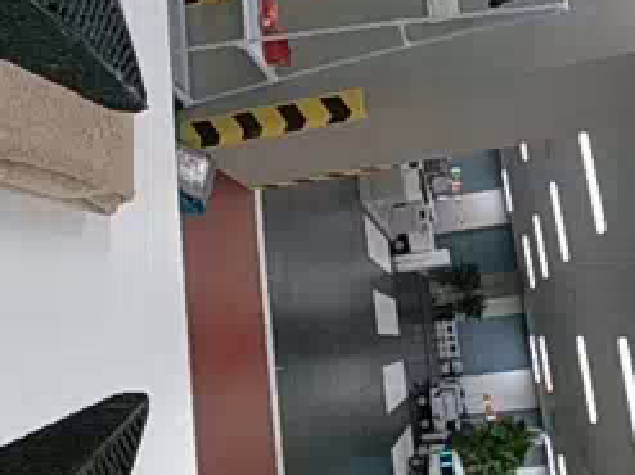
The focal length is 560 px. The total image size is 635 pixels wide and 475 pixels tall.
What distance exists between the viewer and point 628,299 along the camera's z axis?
17.715 feet

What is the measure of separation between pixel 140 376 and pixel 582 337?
27.699 feet

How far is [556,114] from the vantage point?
7.992ft

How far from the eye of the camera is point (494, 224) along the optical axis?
43.088ft

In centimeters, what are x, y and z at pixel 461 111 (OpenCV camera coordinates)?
(61.2, -53.4, 233.0)

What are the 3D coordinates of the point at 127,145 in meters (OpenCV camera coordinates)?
(-0.145, -0.071, 0.444)

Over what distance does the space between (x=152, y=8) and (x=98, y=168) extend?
28.6 centimetres

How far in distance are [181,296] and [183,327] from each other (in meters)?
0.031

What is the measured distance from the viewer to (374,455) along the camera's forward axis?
5335 millimetres

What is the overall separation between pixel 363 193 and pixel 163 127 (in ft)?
21.638

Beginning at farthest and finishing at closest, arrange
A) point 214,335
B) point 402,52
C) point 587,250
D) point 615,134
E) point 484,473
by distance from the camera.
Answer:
point 484,473, point 587,250, point 615,134, point 214,335, point 402,52

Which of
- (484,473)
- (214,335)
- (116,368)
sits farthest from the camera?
(484,473)

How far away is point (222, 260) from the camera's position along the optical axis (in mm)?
2852

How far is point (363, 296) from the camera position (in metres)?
6.149

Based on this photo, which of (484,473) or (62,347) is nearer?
(62,347)

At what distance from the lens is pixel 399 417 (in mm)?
7169

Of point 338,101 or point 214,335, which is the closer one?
point 338,101

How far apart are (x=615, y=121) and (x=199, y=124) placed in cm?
194.0

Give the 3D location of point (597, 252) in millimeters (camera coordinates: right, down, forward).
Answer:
(3357, 184, 6396)

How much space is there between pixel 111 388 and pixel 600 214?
6.397 metres

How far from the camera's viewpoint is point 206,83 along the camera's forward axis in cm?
238.9

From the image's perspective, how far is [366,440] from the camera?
5.127m
